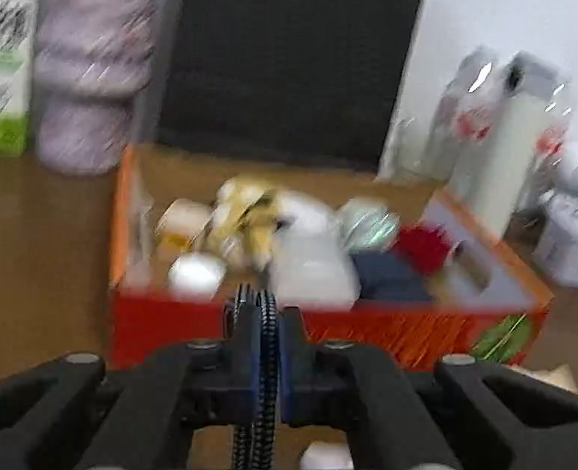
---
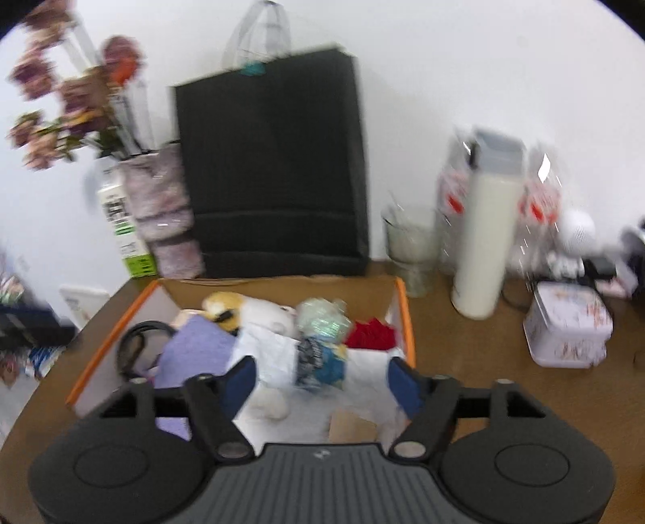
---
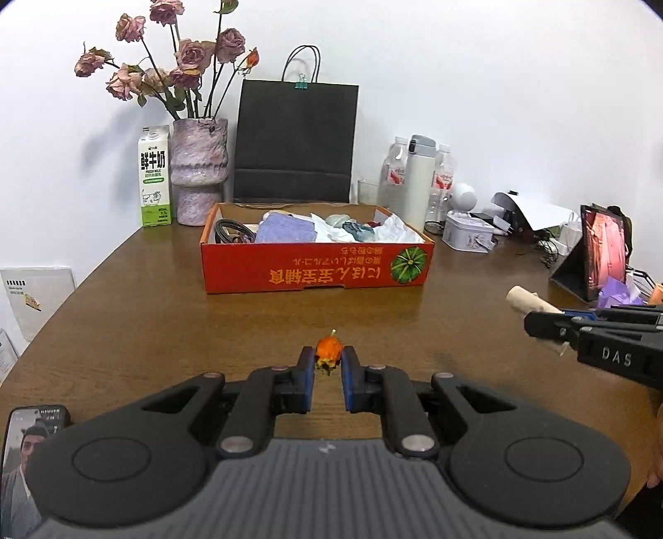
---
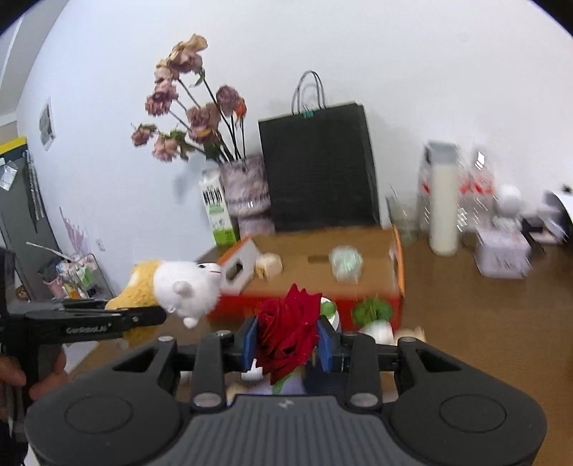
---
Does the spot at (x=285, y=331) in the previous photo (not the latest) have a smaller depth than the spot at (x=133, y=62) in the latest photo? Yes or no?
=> yes
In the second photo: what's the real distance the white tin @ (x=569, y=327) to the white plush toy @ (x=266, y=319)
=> 333 millimeters
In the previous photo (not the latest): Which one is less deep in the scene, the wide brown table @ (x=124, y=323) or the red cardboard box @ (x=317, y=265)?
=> the wide brown table
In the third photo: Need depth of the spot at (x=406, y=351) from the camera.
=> 311 millimeters
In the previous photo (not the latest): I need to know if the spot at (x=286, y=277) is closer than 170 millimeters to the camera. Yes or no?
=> no
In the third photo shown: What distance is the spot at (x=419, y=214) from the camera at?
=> 661 millimeters
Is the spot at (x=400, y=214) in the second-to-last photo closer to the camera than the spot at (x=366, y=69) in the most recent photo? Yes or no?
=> no
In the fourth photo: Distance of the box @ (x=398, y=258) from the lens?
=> 383 millimeters
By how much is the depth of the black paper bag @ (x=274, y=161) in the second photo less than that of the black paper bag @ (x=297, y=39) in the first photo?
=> 217 millimeters
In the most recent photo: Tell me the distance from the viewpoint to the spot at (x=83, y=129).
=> 985 millimeters
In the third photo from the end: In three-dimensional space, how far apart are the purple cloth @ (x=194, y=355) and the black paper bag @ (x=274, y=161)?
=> 234 millimeters
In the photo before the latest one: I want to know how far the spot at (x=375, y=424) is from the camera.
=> 225 millimeters
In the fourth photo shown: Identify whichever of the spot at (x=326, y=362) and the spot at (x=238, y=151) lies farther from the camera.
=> the spot at (x=238, y=151)
